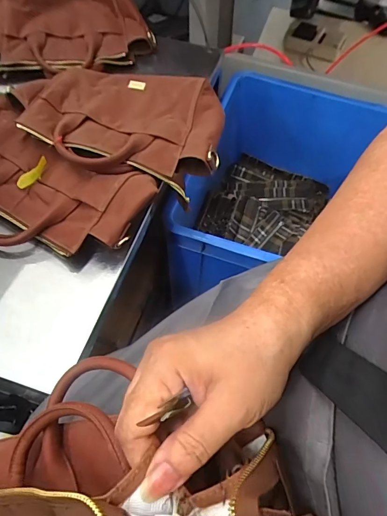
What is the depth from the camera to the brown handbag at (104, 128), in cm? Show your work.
Edge pixels: (16, 87), (214, 171)
Physical size across the line of sight ≈ 32.3 cm
Apparent size = sqrt((214 - 16)^2 + (171 - 87)^2) = 215 px
Focal length ≈ 370 px
Depth = focal length * physical size / apparent size = 370 * 32.3 / 215 = 55.6 cm
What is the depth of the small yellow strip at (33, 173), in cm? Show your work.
Edge pixels: (17, 187), (46, 160)
Physical size across the line of sight ≈ 5.4 cm
Apparent size = sqrt((46 - 17)^2 + (187 - 160)^2) = 40 px
Depth = focal length * physical size / apparent size = 370 * 5.4 / 40 = 50.0 cm
